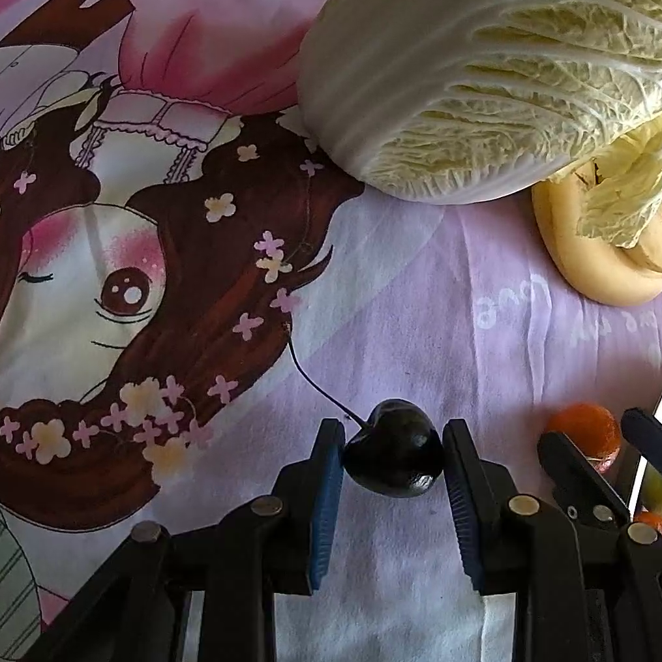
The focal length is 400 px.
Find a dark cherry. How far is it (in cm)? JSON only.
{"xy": [392, 458], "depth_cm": 10.8}
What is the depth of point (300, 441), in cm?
13.7
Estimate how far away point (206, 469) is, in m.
0.122
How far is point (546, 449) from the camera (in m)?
0.156
